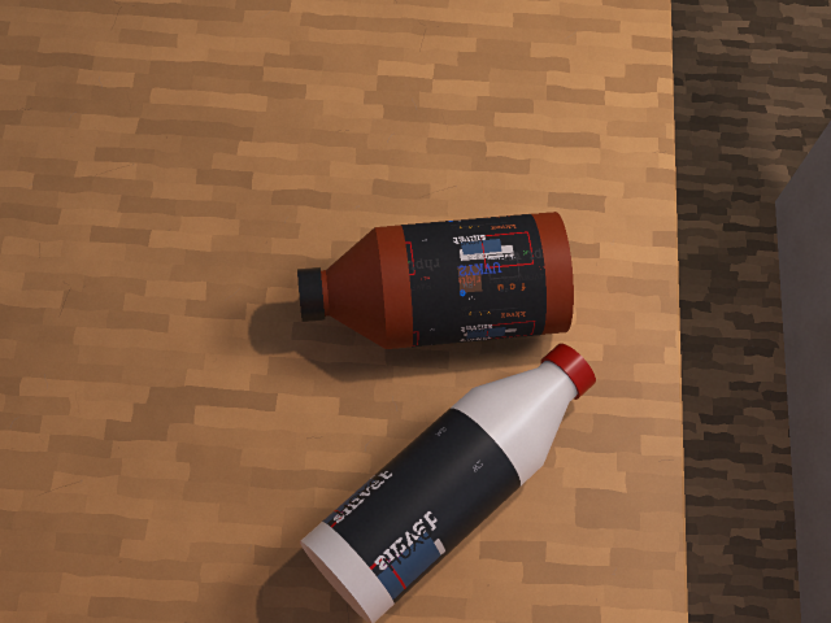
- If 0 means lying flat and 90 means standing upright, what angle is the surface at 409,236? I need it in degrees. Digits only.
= 29
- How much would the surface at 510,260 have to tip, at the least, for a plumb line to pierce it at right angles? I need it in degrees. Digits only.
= 8
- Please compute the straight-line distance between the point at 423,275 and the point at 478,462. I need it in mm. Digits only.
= 104
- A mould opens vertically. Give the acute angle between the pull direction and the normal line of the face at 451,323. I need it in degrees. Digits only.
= 65
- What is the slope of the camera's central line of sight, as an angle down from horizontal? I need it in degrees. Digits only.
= 68
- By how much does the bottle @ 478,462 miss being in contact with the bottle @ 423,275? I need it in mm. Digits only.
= 7
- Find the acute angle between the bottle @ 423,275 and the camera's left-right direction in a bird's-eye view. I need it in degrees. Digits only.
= 6
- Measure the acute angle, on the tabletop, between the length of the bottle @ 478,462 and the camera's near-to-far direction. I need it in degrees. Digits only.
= 42
